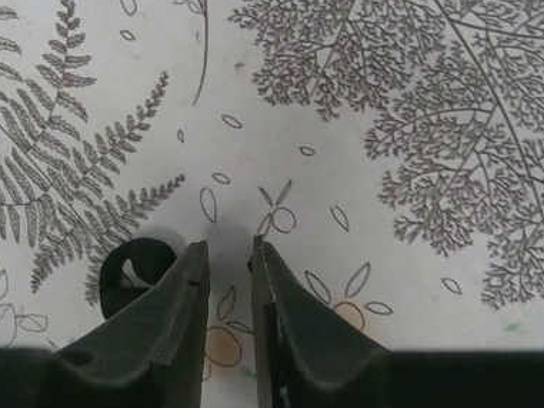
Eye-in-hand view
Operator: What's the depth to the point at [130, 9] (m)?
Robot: 0.147 m
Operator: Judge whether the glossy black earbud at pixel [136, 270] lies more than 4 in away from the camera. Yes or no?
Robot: yes
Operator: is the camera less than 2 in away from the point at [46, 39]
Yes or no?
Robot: no
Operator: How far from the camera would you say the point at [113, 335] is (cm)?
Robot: 8.5 cm
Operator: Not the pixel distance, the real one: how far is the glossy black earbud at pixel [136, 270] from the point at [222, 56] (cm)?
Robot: 6.4 cm
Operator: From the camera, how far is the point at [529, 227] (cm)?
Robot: 14.1 cm
